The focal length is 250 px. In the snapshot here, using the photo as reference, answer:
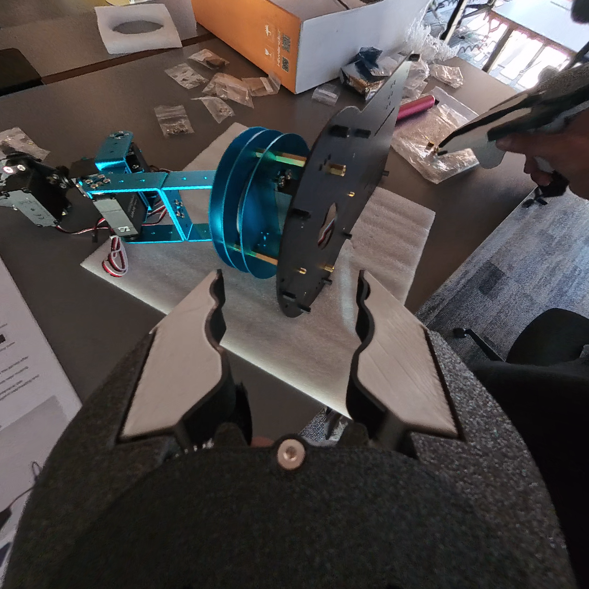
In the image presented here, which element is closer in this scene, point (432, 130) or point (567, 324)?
point (432, 130)

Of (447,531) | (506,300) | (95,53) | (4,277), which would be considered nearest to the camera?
(447,531)

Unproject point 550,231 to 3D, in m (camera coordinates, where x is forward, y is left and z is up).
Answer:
(1.880, -1.949, 0.482)

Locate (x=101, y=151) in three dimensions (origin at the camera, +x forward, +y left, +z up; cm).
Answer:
(23.1, 18.0, 13.3)

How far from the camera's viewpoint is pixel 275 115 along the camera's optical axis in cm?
38.2

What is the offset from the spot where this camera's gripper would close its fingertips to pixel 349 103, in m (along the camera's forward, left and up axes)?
(0.260, -0.092, 0.304)

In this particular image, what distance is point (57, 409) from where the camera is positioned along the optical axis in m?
0.202

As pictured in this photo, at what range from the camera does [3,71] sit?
362 millimetres

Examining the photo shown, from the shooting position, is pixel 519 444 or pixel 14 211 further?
pixel 14 211

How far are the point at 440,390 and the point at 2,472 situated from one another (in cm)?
30.0

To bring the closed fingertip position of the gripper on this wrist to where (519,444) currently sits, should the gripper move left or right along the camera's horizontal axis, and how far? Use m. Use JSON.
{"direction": "right", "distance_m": 0.053}

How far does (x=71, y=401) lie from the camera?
0.673ft

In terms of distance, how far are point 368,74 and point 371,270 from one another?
0.380 m

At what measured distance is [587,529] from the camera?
161 mm

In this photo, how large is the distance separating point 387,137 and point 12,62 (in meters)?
0.565

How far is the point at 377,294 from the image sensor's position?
4.34 inches

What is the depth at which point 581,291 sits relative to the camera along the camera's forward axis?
167.4 cm

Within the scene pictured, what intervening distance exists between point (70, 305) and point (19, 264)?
74 mm

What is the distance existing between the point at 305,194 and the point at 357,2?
1.661ft

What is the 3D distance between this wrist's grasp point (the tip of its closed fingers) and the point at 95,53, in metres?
0.556

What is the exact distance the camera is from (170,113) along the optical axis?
35.7cm

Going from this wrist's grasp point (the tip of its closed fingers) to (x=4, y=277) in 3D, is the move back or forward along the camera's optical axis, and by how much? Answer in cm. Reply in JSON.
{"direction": "forward", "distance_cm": 8.8}

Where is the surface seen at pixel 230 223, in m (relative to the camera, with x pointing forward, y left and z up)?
(0.183, 0.047, 0.052)

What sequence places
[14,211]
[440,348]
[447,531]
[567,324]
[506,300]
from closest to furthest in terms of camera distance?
[447,531] < [440,348] < [14,211] < [567,324] < [506,300]

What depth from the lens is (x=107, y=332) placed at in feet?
0.755

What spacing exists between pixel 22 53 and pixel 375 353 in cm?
67.0
